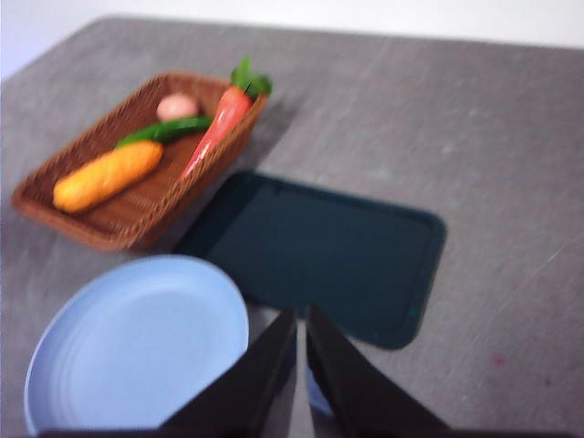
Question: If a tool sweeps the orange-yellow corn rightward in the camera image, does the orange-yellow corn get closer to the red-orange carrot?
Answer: yes

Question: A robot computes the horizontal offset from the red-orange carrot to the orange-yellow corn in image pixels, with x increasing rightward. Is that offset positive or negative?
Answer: negative

